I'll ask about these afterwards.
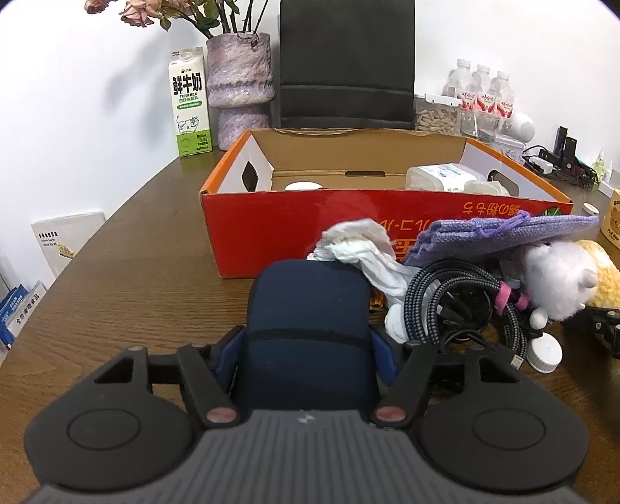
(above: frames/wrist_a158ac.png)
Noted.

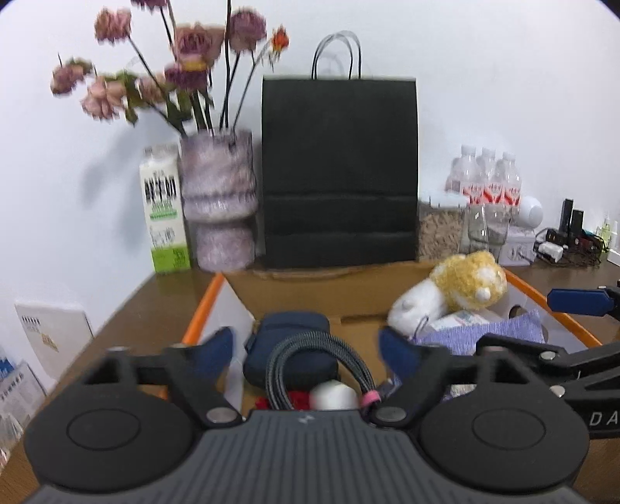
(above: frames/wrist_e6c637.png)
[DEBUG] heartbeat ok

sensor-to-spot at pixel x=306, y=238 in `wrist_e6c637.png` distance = 48 cm.
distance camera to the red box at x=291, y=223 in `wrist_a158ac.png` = 19 cm.
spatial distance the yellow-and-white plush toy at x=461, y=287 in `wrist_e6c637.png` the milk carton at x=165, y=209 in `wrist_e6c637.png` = 47 cm.
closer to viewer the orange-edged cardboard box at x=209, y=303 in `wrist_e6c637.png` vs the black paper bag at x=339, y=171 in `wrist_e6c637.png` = The orange-edged cardboard box.
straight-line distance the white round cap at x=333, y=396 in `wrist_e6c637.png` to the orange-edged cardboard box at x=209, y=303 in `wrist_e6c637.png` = 14 cm.
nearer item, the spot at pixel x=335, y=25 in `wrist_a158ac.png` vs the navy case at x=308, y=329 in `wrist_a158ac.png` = The navy case at x=308, y=329 in `wrist_a158ac.png`.
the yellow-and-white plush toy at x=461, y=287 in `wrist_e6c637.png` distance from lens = 25 cm.
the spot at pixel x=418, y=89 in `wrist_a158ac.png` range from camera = 56 cm.
